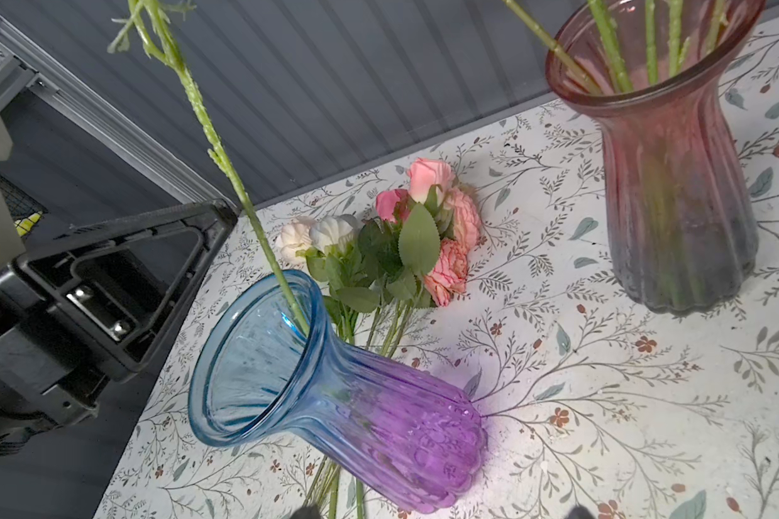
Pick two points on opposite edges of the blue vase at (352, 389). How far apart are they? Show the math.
Actual span ≈ 22.4 cm
Edges: (205, 342), (485, 433)
Span in pixels = √((485 − 205)² + (433 − 342)²) = 294 px
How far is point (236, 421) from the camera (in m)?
0.240
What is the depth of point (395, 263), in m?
0.490
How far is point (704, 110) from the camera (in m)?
0.219
